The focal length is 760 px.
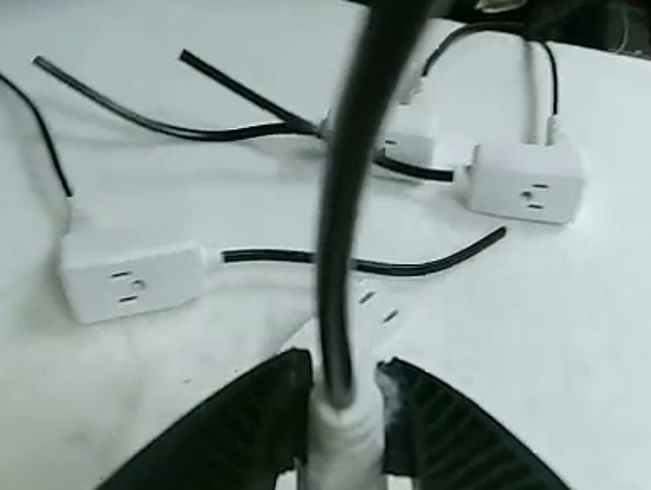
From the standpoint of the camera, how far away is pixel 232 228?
1.084 feet

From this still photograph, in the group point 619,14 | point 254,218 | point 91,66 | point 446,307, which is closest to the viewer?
point 446,307

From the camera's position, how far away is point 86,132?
371 mm

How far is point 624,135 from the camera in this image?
386 mm

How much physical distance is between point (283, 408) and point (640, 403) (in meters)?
0.204

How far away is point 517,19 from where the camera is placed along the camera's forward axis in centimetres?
56.3

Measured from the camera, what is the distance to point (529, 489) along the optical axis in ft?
0.311

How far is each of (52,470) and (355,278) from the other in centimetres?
13.0

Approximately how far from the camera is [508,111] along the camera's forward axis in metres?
0.395

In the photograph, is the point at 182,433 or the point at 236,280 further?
the point at 236,280

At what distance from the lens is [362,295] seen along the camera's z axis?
280 millimetres

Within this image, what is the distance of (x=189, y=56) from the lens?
0.313 m

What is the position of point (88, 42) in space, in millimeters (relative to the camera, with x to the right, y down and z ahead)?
(-126, -108, 423)

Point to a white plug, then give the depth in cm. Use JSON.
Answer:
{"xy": [340, 457], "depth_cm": 12.0}

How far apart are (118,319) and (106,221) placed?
54mm

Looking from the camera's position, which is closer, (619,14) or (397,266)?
(397,266)

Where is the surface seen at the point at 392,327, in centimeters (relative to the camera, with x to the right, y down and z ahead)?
(2.4, 3.0, 27.4)

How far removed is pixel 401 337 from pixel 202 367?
0.248 ft
